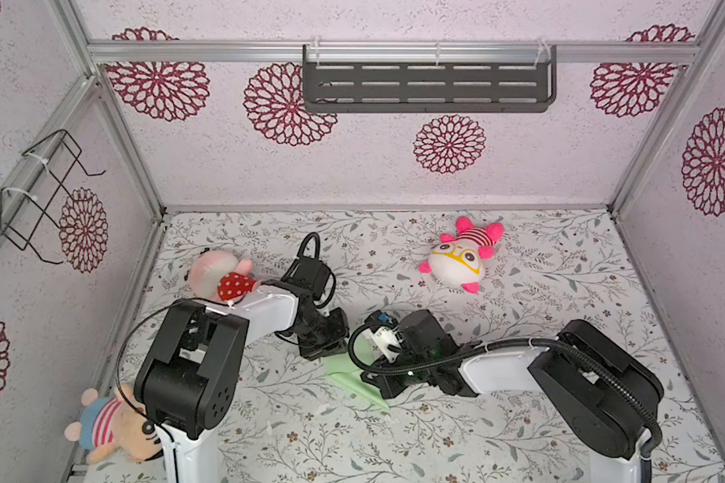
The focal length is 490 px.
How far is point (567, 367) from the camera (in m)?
0.53
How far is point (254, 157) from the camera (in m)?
1.16
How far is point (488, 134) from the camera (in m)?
1.14
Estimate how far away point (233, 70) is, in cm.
99.6
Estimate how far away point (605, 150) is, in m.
1.16
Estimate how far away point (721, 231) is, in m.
0.93
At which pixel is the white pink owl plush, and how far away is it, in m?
(458, 261), 1.030 m
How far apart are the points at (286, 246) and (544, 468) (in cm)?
71.1
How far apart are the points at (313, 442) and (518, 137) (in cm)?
80.3
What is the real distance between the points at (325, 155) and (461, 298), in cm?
46.3
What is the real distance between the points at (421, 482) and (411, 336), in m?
0.26
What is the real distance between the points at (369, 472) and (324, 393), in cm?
16.6
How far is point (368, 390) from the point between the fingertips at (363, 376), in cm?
3.4
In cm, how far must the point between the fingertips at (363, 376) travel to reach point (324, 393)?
8.0
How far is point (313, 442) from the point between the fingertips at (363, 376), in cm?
15.3
